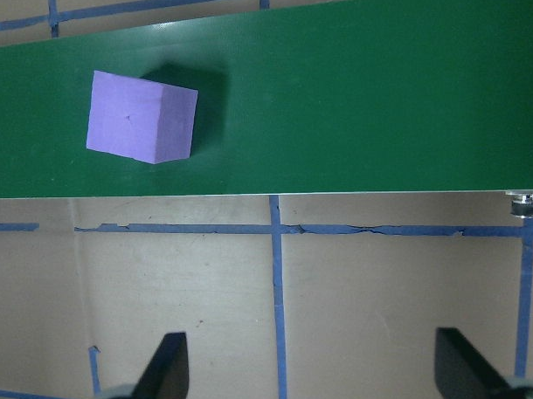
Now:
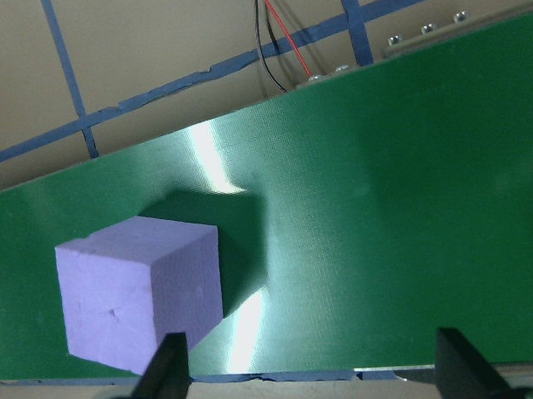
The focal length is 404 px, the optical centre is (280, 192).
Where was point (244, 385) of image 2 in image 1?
[351, 237]
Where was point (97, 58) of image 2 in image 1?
out of view
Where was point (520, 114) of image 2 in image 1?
out of view
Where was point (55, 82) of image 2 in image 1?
out of view
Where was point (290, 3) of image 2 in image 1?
out of view
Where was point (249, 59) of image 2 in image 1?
out of view
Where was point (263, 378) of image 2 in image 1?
[372, 232]
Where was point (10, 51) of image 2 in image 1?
out of view
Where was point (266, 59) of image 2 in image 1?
out of view
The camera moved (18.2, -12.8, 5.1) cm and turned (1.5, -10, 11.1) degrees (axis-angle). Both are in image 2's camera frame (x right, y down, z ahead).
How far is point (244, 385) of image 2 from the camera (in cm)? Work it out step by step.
Same point in image 1: (351, 237)
Lens distortion: small
Without the rotation = (351, 237) rotated by (-1.5, 10, -11.1) degrees = (436, 228)
Disparity in x = 436 − 244 = 192 px
Pixels from centre = 436 − 280 = 156 px
Depth = (focal length × move right − pixels from centre × move ahead) / disparity = (404 × 18.2 − 156 × 5.1) / 192 = (7352.8 − 795.6) / 192 = 6557.2 / 192 = 34.2 cm
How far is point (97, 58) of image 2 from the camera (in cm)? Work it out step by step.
Same point in image 1: out of view, so can't triangulate
Depth by eye ≈ 32.6 cm
